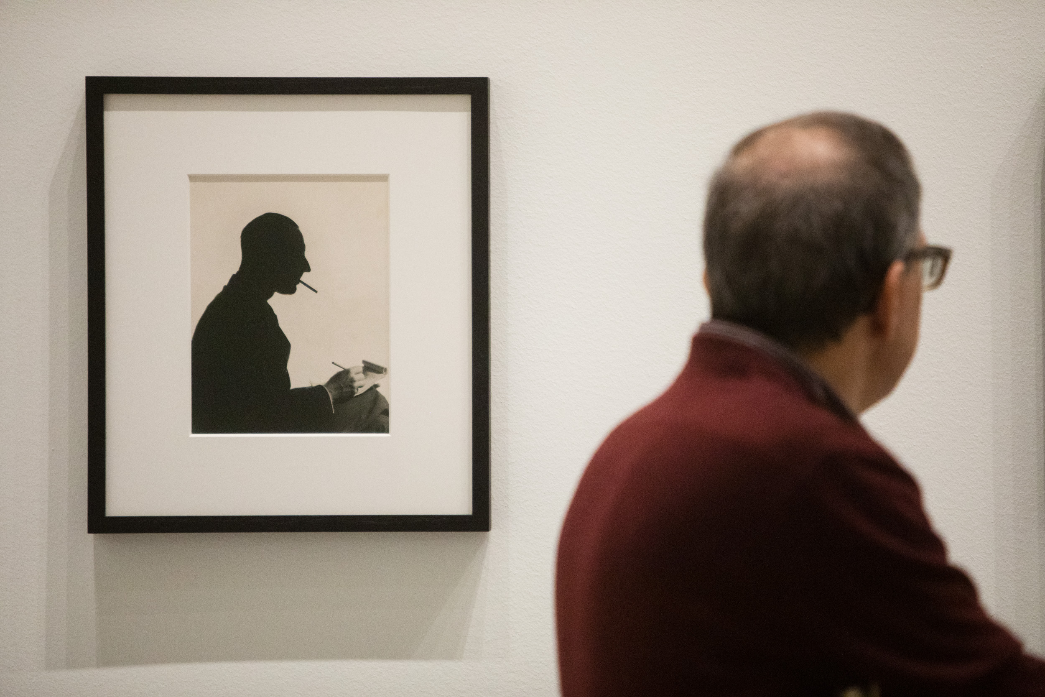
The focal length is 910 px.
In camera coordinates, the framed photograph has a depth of 1.020m.
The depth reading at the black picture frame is 1.006m.
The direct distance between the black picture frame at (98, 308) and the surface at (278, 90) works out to 0.311m.
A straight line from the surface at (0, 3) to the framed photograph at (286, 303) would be 0.470m long.
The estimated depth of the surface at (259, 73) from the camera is 1.027m.
